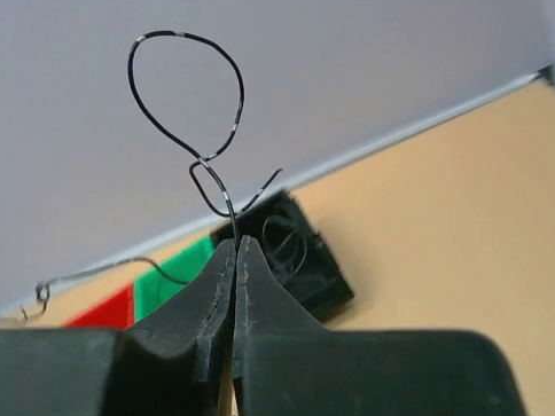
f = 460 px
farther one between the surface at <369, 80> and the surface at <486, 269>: The surface at <369, 80>
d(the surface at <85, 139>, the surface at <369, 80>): 17.6 in
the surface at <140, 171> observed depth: 28.9 in
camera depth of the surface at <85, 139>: 27.2 in
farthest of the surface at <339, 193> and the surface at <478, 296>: The surface at <339, 193>
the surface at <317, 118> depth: 27.9 in
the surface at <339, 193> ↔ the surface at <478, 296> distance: 10.4 in
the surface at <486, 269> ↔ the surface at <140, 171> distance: 20.7 in
